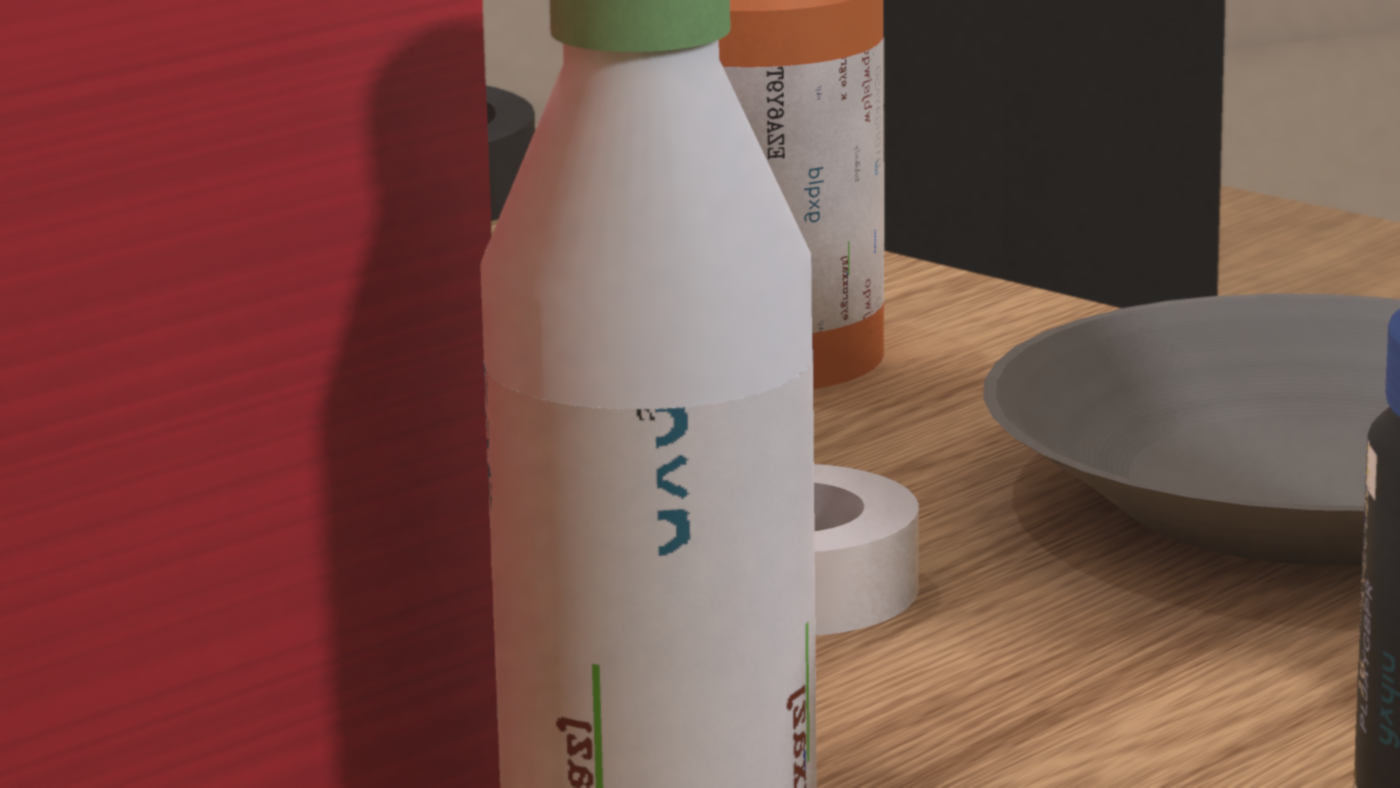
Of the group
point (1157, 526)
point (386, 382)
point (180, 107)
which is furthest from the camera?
point (1157, 526)

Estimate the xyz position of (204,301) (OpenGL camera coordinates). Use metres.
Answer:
(-0.083, 0.016, -0.629)

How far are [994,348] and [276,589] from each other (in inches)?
14.05

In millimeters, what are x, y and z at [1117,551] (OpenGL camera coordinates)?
(93, -35, -834)

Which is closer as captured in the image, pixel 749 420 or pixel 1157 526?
pixel 749 420

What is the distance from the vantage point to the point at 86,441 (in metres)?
0.619

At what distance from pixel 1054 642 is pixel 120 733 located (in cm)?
22.7

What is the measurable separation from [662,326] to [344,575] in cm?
9.0

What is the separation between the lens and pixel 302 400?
648 millimetres

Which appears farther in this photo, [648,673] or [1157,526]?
[1157,526]

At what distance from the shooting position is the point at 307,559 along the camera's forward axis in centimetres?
65.7

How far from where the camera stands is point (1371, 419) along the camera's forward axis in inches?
35.54

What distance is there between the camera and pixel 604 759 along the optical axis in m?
0.635

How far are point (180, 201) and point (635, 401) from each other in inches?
3.27

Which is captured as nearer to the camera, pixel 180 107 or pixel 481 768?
pixel 180 107

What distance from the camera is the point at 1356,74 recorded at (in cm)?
489.2

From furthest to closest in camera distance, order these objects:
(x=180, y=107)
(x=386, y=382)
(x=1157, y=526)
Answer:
(x=1157, y=526)
(x=386, y=382)
(x=180, y=107)

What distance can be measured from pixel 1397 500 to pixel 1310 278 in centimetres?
233.8

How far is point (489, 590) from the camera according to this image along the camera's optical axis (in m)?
0.688

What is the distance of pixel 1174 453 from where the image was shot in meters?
0.883

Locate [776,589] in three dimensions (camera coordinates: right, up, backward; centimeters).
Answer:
(1.3, -3.3, -63.4)

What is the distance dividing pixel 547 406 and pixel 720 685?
2.24 inches

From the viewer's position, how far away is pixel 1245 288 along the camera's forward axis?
9.368 ft
